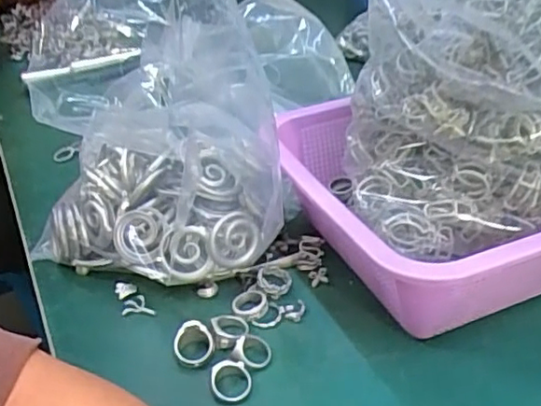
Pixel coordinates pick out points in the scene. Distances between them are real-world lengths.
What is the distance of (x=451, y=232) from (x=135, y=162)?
229mm

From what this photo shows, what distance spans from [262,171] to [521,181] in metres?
0.166

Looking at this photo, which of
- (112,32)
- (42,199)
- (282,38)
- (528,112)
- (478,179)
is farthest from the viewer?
(112,32)

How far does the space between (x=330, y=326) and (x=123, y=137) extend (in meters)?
0.189

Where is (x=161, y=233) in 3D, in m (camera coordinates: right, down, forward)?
(-0.073, 0.021, 0.416)

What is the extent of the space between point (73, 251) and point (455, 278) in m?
0.264

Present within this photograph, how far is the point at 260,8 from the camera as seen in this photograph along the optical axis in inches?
26.36

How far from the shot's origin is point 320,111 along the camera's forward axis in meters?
0.478

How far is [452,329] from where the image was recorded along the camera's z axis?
0.384m

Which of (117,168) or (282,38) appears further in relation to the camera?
(282,38)

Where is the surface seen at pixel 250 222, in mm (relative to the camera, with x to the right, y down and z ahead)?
(-13, 14, 419)

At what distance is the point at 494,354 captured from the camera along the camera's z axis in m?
0.368

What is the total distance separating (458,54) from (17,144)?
1.496 feet

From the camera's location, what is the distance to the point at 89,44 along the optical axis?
2.586ft

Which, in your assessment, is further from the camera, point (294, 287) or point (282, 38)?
point (282, 38)

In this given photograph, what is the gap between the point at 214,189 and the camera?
42.3 centimetres

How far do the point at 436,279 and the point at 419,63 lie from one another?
5.10 inches

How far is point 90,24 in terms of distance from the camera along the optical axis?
0.814m

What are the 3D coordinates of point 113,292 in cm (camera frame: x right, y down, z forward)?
(-11.0, 6.3, 43.2)

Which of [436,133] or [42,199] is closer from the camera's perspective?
[436,133]

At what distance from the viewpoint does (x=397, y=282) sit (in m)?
0.324

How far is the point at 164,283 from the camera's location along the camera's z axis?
42.1cm

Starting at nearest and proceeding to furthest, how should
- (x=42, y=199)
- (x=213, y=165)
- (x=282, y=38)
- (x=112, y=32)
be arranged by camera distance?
(x=213, y=165)
(x=42, y=199)
(x=282, y=38)
(x=112, y=32)
